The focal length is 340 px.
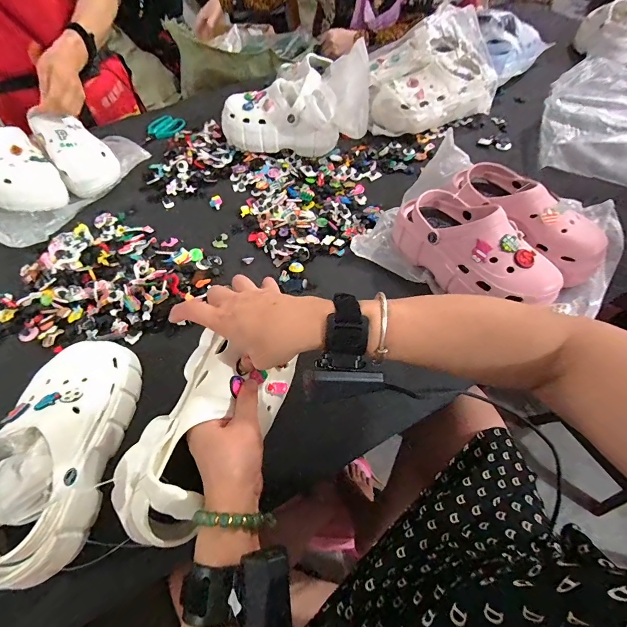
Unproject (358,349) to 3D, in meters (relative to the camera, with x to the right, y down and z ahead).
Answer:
(0.038, 0.030, 0.288)

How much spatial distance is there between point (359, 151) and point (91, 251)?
1.862 ft

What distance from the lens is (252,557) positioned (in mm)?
250

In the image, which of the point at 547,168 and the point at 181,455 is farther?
the point at 547,168

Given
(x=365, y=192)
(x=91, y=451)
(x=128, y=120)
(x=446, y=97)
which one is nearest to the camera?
(x=91, y=451)

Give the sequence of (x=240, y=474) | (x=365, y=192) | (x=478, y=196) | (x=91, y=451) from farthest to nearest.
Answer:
1. (x=365, y=192)
2. (x=478, y=196)
3. (x=91, y=451)
4. (x=240, y=474)

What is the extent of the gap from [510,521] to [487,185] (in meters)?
0.54

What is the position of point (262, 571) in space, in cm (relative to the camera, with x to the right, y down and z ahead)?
(-3.6, 18.3, 24.1)

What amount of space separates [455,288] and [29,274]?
695 mm

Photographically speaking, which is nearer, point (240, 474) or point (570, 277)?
point (240, 474)

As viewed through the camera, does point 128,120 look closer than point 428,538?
No

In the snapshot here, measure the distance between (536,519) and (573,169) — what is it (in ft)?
2.13

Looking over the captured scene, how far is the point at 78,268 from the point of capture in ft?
1.89

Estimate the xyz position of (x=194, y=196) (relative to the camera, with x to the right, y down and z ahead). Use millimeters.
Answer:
(-239, -236, 685)

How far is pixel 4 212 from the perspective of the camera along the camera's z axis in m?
0.64

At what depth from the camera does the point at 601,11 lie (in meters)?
0.88

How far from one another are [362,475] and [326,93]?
2.949 feet

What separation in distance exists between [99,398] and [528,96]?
1106 millimetres

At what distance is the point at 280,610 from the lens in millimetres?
237

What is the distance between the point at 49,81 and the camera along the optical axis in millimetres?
579

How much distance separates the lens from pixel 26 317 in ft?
1.74

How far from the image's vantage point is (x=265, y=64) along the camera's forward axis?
3.325ft

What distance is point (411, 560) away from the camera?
45.7cm
